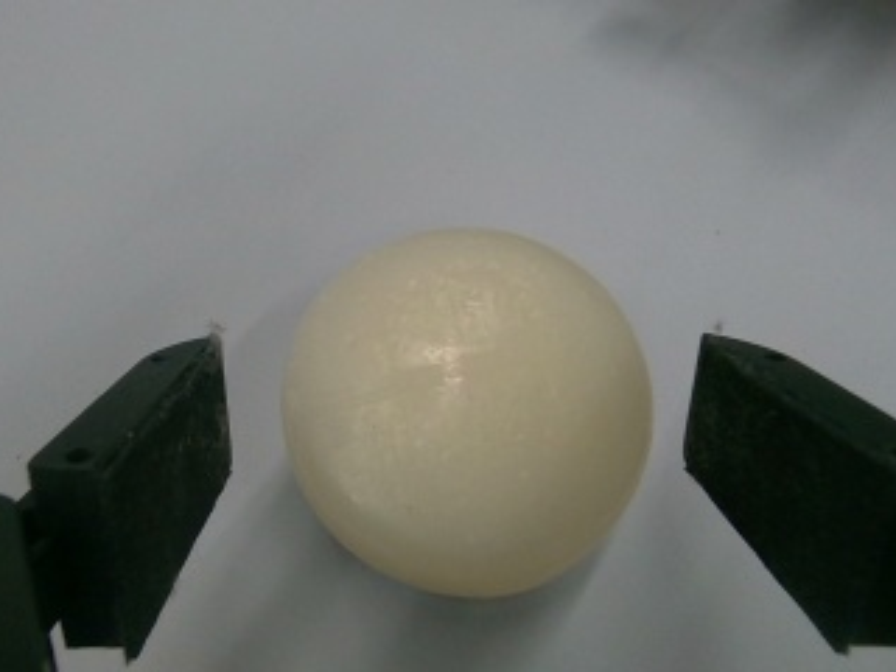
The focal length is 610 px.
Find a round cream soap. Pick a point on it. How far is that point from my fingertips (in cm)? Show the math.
Where the fingertips would meet: pixel (446, 376), depth: about 11.4 cm
Round cream soap: pixel (466, 382), depth: about 10.2 cm
Ahead = object depth - fingertip depth = 10.2 - 11.4 = -1.2 cm
Right of the fingertips: about 0.2 cm
Down from the fingertips: about 0.0 cm
Distance = sqrt(ahead^2 + right^2 + down^2) = sqrt((-1.2)^2 + 0.2^2 + 0.0^2) = 1.2 cm
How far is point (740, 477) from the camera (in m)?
0.085
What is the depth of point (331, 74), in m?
0.181
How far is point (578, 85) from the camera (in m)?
0.179
